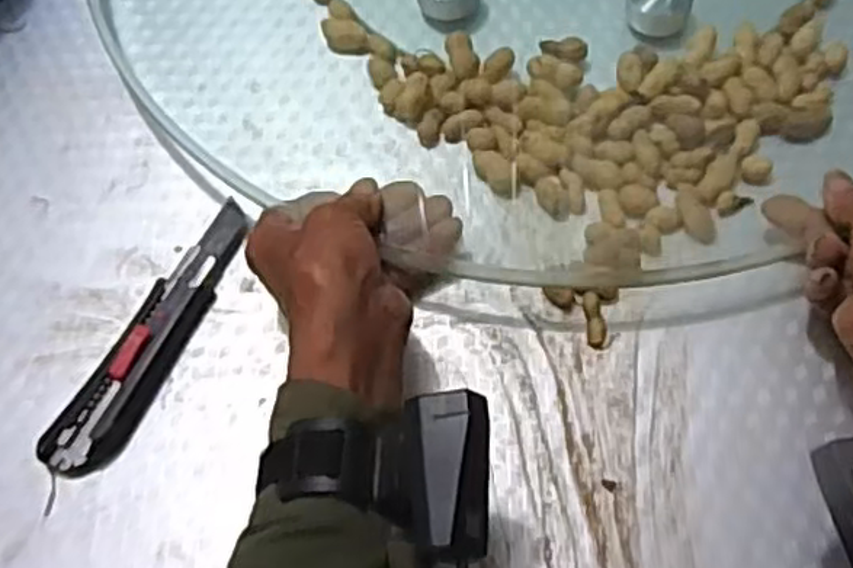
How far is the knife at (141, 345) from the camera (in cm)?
51.3
